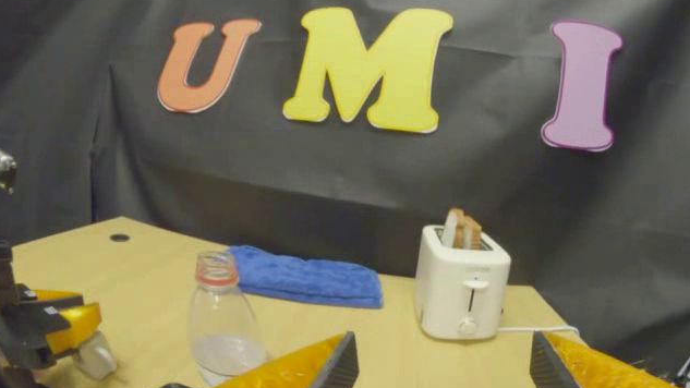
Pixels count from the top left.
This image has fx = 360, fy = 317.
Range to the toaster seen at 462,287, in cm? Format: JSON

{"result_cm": 47.8}

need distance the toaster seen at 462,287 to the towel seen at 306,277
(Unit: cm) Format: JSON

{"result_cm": 33.2}

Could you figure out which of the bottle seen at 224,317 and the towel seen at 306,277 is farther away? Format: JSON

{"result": "towel"}

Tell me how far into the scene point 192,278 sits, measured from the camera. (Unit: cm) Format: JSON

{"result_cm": 67.5}

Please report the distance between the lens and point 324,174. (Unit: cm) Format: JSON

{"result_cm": 78.5}

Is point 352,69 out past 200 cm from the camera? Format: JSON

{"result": false}

